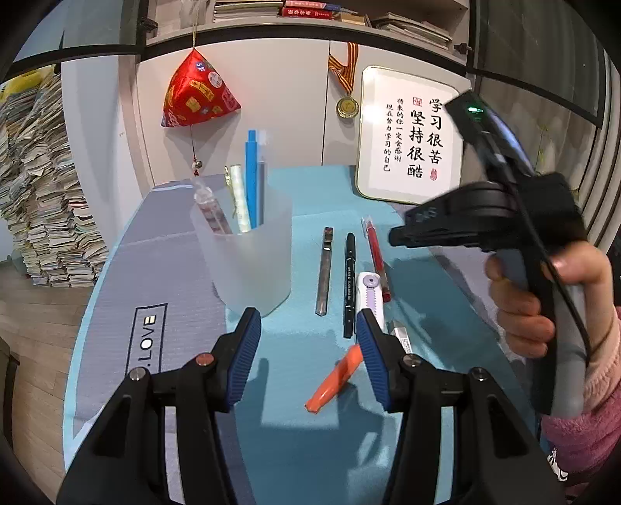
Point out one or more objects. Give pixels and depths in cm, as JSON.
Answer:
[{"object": "blue pen", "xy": [251, 179], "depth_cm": 18.2}]

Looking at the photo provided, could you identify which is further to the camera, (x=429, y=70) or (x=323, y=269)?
(x=429, y=70)

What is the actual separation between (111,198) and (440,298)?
816 mm

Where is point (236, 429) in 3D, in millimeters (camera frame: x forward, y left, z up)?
(126, 53, -122)

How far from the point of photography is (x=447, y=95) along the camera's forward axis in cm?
30.8

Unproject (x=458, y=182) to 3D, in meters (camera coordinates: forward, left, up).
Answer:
(0.352, -0.259, 0.126)

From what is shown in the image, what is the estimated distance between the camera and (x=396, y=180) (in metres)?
0.361

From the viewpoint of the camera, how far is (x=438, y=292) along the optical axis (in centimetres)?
23.4

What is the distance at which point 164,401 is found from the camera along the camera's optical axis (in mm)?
61

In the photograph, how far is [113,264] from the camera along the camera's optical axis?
0.758 ft

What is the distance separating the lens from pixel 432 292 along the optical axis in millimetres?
233

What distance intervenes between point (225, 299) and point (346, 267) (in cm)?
12.8

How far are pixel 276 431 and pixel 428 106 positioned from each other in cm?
47.8

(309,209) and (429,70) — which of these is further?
(429,70)

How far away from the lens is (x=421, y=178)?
1.171ft

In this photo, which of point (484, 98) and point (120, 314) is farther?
point (484, 98)

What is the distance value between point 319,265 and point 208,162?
1.725ft

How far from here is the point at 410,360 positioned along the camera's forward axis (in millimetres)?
75
